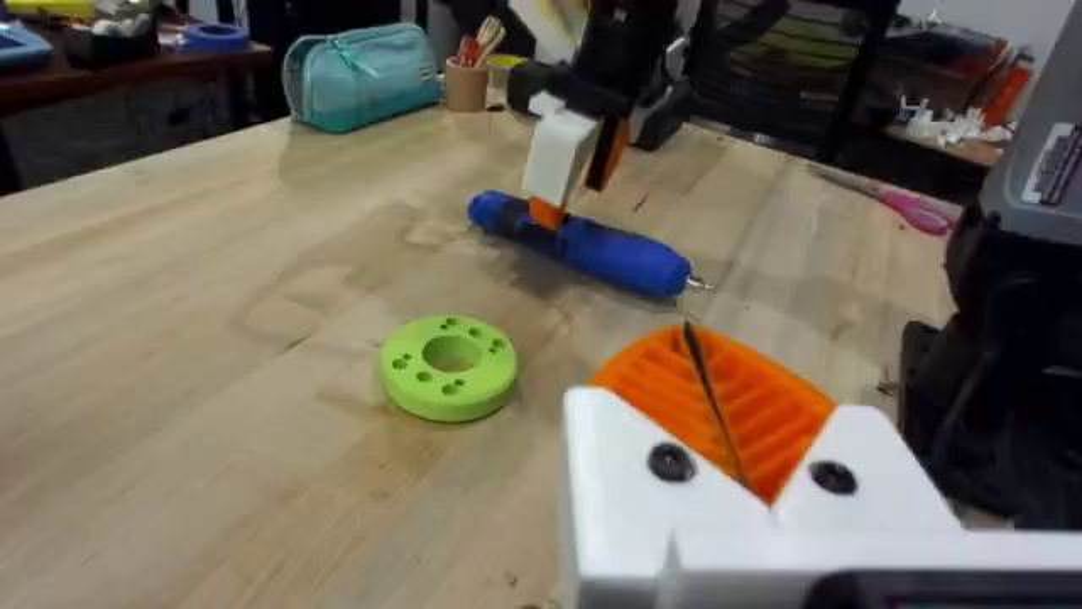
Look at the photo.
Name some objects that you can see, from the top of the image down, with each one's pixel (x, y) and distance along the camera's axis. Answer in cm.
1. blue tape roll: [198, 36], 124.7 cm
2. black mesh chair: [795, 73], 150.8 cm
3. teal pencil case: [345, 82], 71.5 cm
4. brown cup: [465, 87], 84.5 cm
5. pink scissors: [920, 213], 77.8 cm
6. blue electric screwdriver: [634, 263], 51.3 cm
7. green round disc: [452, 369], 41.8 cm

